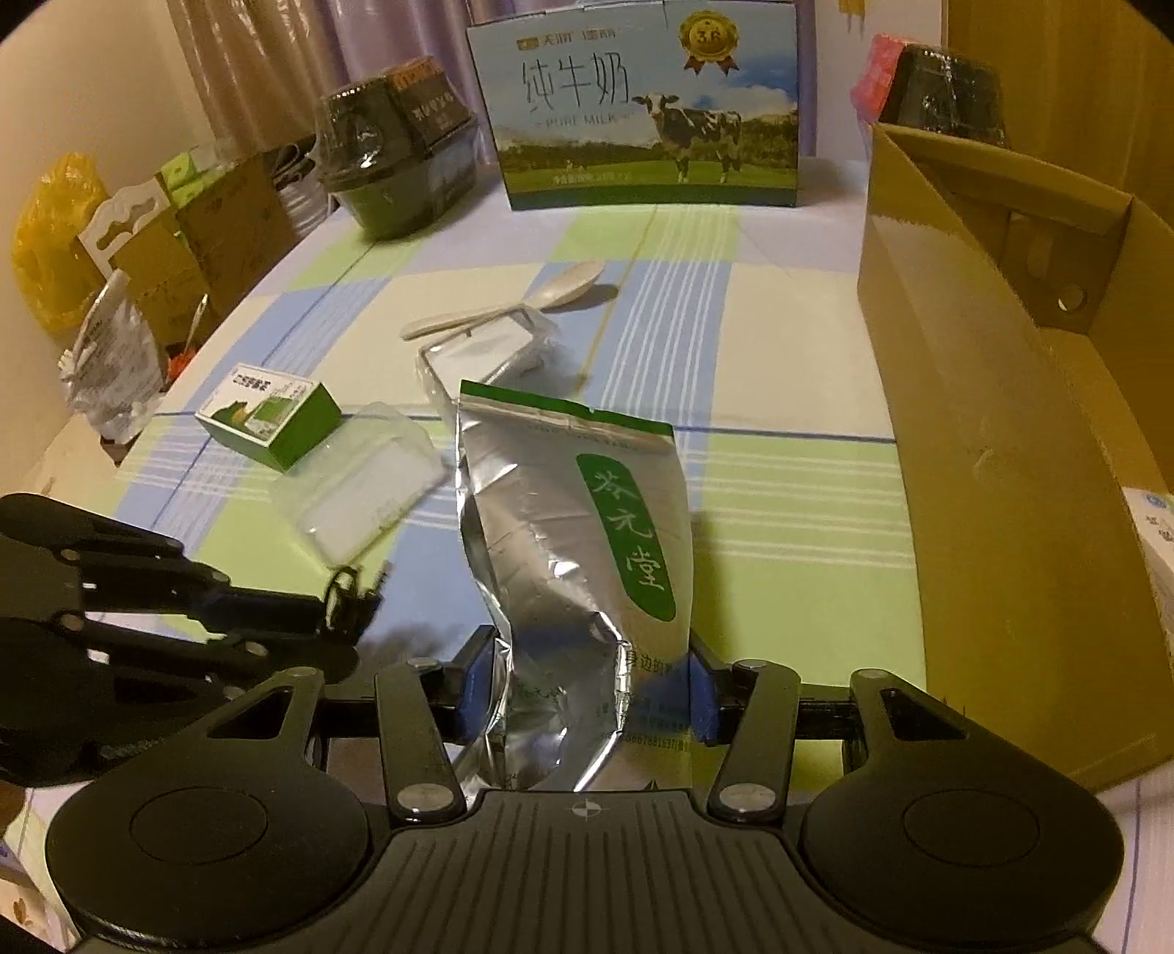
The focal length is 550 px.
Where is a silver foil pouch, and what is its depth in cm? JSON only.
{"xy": [572, 501], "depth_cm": 13.2}
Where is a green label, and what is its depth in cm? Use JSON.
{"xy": [613, 488], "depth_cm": 13.9}
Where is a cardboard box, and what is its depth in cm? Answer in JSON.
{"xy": [1033, 402], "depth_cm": 10.7}
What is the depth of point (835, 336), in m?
0.306
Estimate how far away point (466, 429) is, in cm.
14.9
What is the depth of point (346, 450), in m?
0.313
